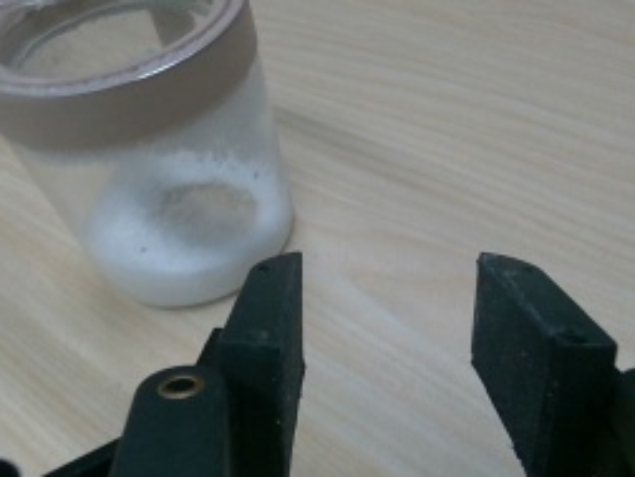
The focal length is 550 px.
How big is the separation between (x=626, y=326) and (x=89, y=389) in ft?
0.59

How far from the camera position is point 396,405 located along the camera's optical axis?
0.545 ft

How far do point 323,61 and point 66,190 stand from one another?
0.17 m

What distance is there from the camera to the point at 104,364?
0.19m

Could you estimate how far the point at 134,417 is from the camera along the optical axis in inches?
2.51

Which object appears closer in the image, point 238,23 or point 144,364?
point 238,23

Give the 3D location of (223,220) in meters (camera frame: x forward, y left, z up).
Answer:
(0.179, 0.030, 0.006)

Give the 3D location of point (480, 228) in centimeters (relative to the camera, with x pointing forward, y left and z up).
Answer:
(20.8, -6.2, 0.4)

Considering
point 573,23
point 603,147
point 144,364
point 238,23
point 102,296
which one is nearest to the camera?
point 238,23

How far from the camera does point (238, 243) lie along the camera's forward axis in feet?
0.62

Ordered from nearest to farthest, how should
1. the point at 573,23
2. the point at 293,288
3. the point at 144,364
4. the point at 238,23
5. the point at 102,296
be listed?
the point at 293,288 → the point at 238,23 → the point at 144,364 → the point at 102,296 → the point at 573,23

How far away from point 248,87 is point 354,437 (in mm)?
109

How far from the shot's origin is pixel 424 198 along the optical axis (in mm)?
222

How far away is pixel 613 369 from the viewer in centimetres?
6.9

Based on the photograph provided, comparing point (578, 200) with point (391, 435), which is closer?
point (391, 435)

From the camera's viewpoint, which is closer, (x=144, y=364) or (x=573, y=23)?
(x=144, y=364)

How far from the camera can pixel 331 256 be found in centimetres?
20.7

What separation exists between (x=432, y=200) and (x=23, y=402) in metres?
0.16

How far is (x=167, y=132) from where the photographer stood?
5.93 inches

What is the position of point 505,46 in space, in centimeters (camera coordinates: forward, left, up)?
(28.6, -9.8, 10.0)

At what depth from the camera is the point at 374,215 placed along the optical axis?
21.8 cm

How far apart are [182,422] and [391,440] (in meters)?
0.11

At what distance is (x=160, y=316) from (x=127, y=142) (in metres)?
0.07
